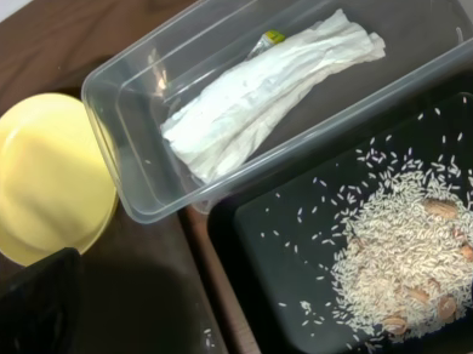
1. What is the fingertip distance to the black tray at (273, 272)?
Distance is 28.3 cm.
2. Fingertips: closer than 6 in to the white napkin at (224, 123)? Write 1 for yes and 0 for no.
0
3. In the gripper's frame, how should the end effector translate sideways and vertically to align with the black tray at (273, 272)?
You'd move 0.2 cm left and 19.1 cm down.
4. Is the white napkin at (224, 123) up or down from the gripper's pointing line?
It's down in the gripper's frame.
